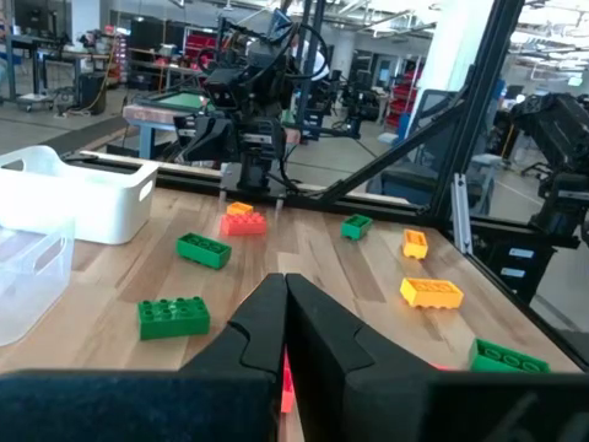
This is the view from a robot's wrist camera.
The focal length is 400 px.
Facing the camera, which way do I nudge the green block located at (171, 318) so it gets nearer the orange block located at (425, 292), my right or left? Answer: left
Is it false that the green brick located at (492, 357) sits right of the photo's centre? Answer: no
From which side should air be blown at the green block located at (171, 318) to move it away from the photo's middle, left or right? Answer: right
